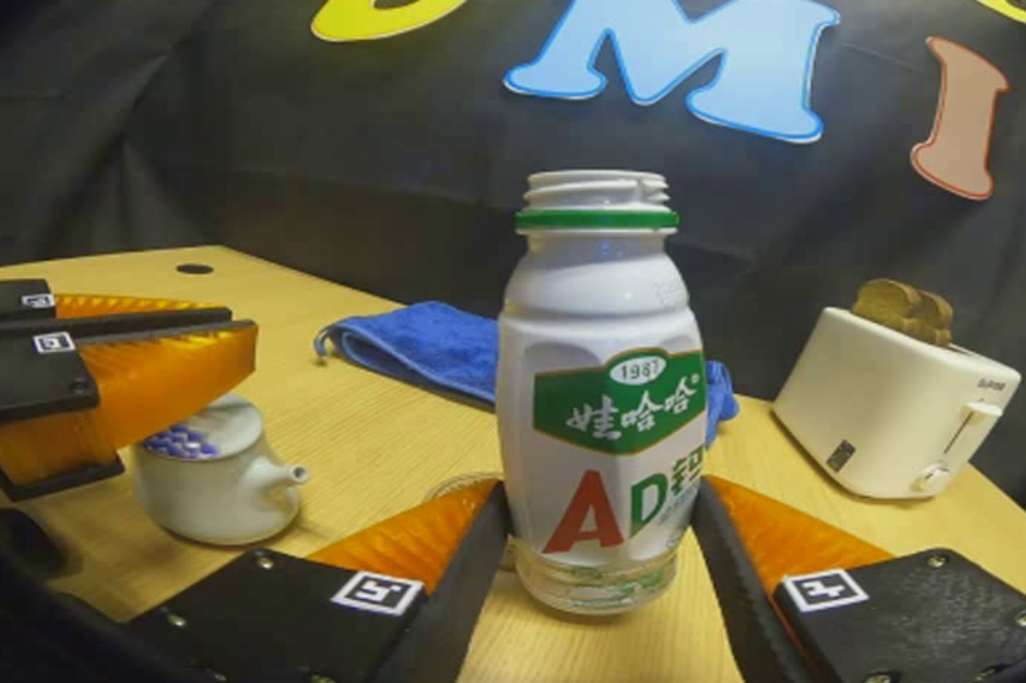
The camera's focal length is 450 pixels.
Question: Set the gripper width for the bottle: how wide is it?
(1) 0.03 metres (2) 0.05 metres
Answer: (2)

Question: Which sits in front relative to the camera, the blue cloth or the bottle?
(1) the blue cloth (2) the bottle
Answer: (2)

Question: Distance between the blue cloth at (422, 343) and the bottle at (599, 333) please
(1) 0.08 metres (2) 0.29 metres (3) 0.15 metres
Answer: (2)

